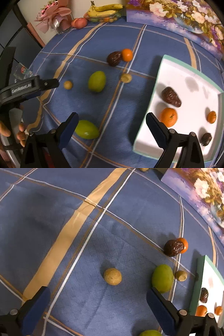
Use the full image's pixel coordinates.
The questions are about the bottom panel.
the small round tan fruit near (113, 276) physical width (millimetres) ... 27
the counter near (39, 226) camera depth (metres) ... 0.178
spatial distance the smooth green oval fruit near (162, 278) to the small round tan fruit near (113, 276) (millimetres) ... 82
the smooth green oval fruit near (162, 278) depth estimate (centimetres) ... 16.1
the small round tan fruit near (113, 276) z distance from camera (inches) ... 6.2
